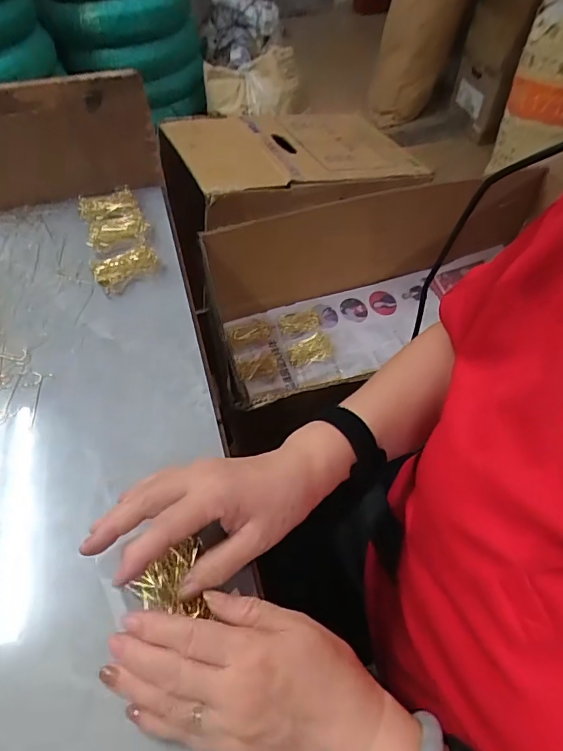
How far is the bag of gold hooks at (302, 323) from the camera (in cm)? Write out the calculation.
Edges: (279, 328), (319, 317)
True size ≈ 7.2 cm
Size in the image = √((319 - 279)² + (328 - 317)²) = 41 px
Focal length ≈ 480 px
Distance from the camera = focal length · true size / size in the image = 480 · 7.2 / 41 = 84.3 cm
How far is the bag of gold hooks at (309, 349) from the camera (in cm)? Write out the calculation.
Edges: (286, 356), (331, 342)
True size ≈ 7.7 cm
Size in the image = √((331 - 286)² + (356 - 342)²) = 47 px
Distance from the camera = focal length · true size / size in the image = 480 · 7.7 / 47 = 78.6 cm
